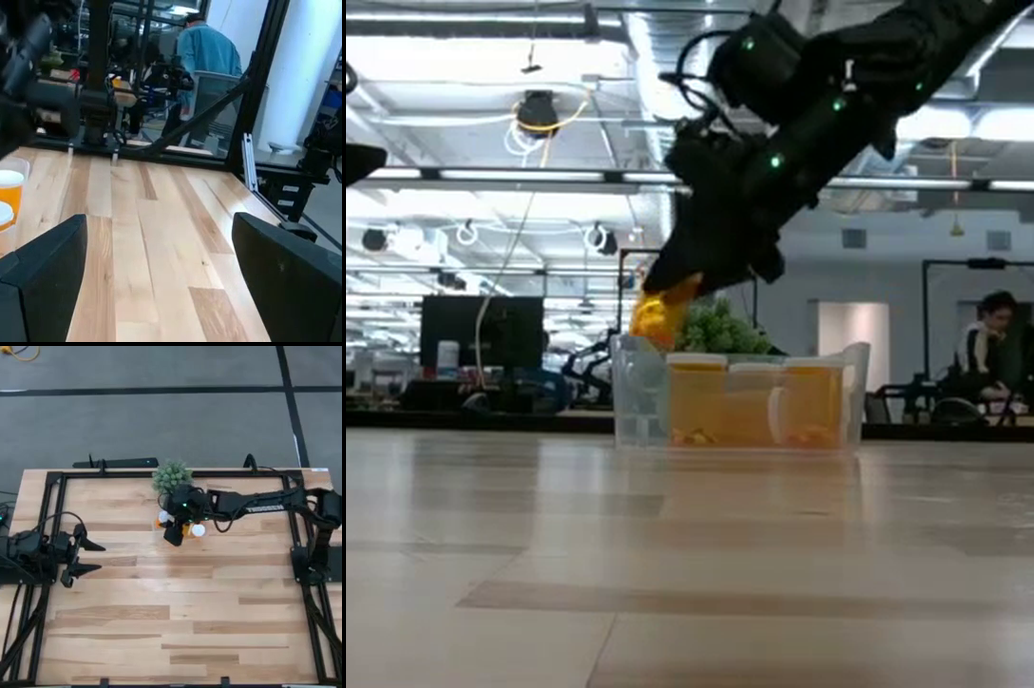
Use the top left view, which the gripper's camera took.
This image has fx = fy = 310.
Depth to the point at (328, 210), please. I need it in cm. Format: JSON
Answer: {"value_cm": 274.1}
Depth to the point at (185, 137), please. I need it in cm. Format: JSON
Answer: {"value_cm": 86.5}
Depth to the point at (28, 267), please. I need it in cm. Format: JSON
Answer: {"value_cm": 6.4}
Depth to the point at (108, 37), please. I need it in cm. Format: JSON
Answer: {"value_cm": 61.6}
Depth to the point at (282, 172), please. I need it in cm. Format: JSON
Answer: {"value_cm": 82.9}
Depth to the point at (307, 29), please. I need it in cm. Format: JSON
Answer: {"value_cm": 316.7}
